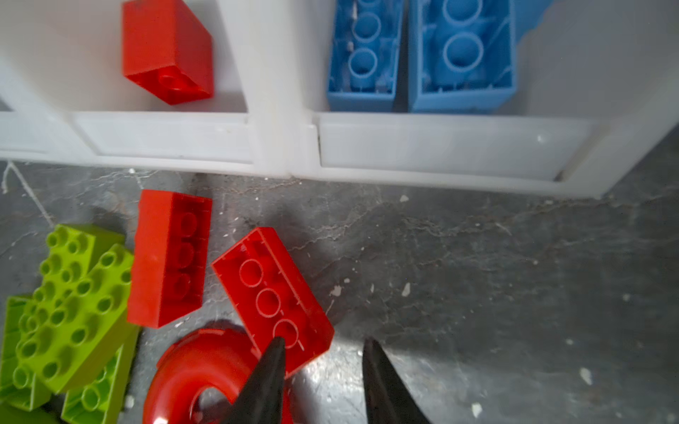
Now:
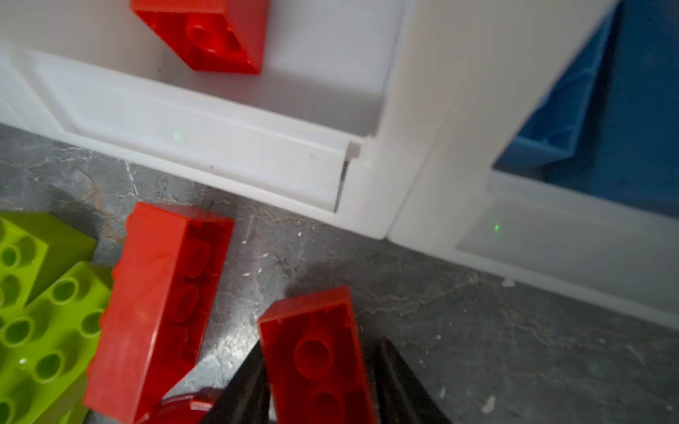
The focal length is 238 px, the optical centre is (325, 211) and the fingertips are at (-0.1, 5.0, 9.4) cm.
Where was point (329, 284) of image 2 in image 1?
[281, 228]
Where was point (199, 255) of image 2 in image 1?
[188, 221]
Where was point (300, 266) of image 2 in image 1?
[261, 221]
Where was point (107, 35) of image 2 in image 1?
[114, 95]
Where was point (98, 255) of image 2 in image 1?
[127, 245]
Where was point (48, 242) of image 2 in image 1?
[94, 235]
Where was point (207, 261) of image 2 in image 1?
[195, 227]
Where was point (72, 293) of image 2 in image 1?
[112, 260]
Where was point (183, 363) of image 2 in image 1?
[190, 300]
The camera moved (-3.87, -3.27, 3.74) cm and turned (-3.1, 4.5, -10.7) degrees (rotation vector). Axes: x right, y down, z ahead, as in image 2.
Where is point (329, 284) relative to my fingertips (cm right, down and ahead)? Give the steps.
Match in image 1: (281, 228)
Lens distortion: small
Without the rotation = (281, 228) rotated by (3.1, -4.5, 10.7) degrees = (260, 205)
Shift in y = 205 − 284 = -79 px
Pixels from centre = 205 − 211 = -6 px
Depth = (focal length × move down − pixels from centre × move ahead) / shift = (238 × (-3.27) − (-6) × 3.74) / (-79) = (-778.26 − (-22.44)) / (-79) = -755.82 / (-79) = 9.6 cm
Right of the camera ≈ 0.1 cm
Down from the camera ≈ 2.7 cm
Offset = (right, down, depth) − fingertips = (0.1, 2.7, 9.6) − (-0.1, 5.0, 9.4) = (0.2, -2.3, 0.2) cm
Between the fingers? no
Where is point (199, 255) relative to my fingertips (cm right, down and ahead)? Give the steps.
Match in image 1: (188, 221)
Lens distortion: small
Without the rotation = (188, 221) rotated by (3.1, -4.5, 10.7) degrees = (163, 180)
Shift in y = 180 − 255 = -75 px
Pixels from centre = 180 − 211 = -31 px
Depth = (focal length × move down − pixels from centre × move ahead) / shift = (238 × (-3.27) − (-31) × 3.74) / (-75) = (-778.26 − (-115.94)) / (-75) = -662.32 / (-75) = 8.8 cm
Right of the camera = (x − centre x) × depth / focal length = (199 − 325) × 8.8 / 238 = -4.7 cm
Down from the camera = (y − centre y) × depth / focal length = (255 − 211) × 8.8 / 238 = 1.6 cm
Offset = (right, down, depth) − fingertips = (-4.7, 1.6, 8.8) − (-0.1, 5.0, 9.4) = (-4.6, -3.4, -0.6) cm
Between the fingers? no
